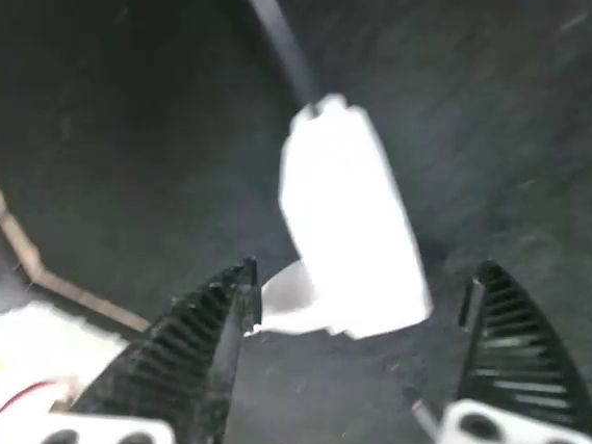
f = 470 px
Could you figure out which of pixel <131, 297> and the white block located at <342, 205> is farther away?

Pixel <131, 297> is farther.

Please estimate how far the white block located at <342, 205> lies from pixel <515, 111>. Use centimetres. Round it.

~4 centimetres

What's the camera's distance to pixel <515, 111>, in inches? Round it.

4 inches.

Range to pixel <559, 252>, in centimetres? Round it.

Around 13 centimetres.

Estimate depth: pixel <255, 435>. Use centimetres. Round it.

Its depth is about 22 centimetres.

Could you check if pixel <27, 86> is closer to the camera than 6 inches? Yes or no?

Yes.

